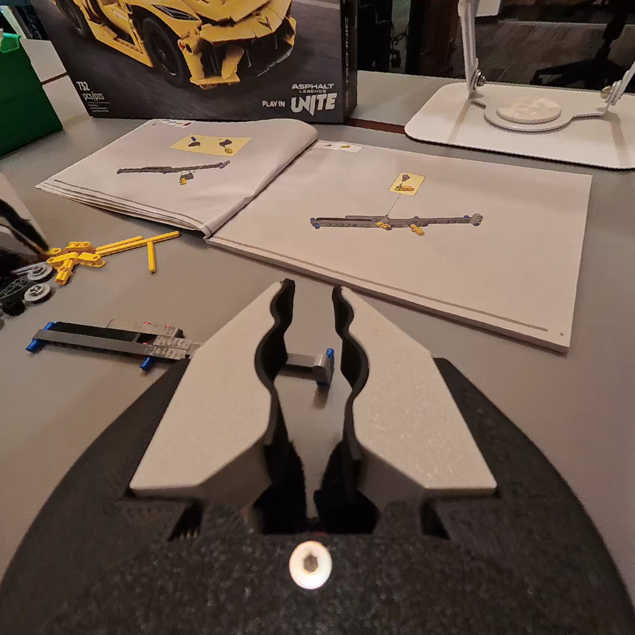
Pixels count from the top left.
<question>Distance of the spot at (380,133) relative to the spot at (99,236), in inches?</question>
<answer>The segment joining the spot at (99,236) and the spot at (380,133) has a length of 12.3 in.</answer>
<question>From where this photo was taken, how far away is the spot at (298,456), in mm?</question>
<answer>The range from the camera to the spot at (298,456) is 174 mm.</answer>
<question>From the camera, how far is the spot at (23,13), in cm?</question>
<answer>The estimated depth of the spot at (23,13) from the camera is 267.6 cm.</answer>
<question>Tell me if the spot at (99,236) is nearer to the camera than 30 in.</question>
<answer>yes</answer>
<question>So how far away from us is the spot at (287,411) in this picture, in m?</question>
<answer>The depth of the spot at (287,411) is 0.191 m.</answer>
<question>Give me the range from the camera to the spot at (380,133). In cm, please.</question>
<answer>Along the camera's viewing axis, the spot at (380,133) is 39.8 cm out.</answer>
